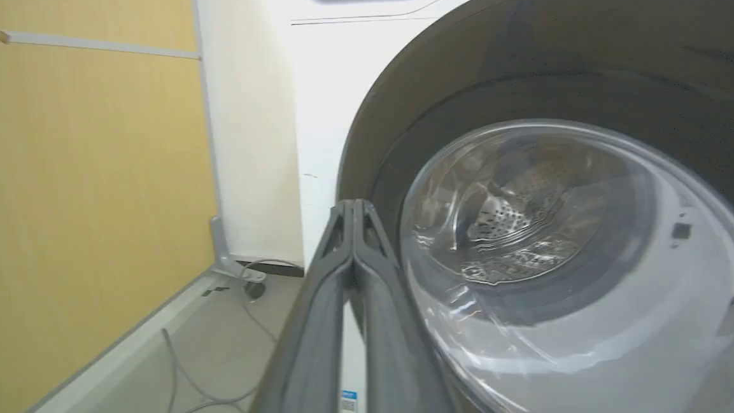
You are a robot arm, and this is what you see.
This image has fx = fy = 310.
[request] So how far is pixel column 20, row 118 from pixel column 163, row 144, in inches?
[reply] Roughly 12.8 in in a straight line.
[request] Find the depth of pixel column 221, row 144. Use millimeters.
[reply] That's 1011 mm.
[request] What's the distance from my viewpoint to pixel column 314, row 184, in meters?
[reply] Close to 0.433 m.
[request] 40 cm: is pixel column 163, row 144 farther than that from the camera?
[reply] Yes
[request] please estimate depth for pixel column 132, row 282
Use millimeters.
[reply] 791 mm or so.
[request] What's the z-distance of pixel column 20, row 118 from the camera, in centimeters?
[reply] It's about 50.8 cm away.
